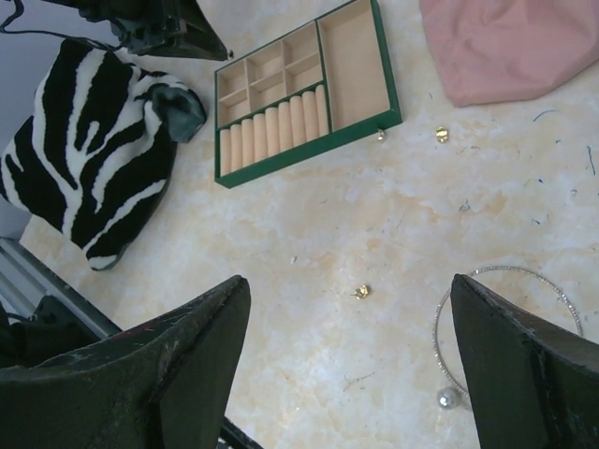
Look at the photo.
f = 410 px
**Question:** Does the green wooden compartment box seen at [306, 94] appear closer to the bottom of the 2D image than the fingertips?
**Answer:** Nope.

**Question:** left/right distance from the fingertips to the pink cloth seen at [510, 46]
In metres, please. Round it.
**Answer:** 0.14 m to the right or so.

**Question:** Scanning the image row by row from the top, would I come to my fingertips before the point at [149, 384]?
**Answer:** Yep.

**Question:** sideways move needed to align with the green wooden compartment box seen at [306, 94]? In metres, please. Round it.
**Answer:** It's 0.05 m to the left.

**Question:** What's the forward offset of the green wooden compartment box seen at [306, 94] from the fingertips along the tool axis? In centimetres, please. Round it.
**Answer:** The green wooden compartment box seen at [306, 94] is 30 cm ahead.

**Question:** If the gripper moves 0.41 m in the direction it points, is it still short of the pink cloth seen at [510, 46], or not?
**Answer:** Nope.

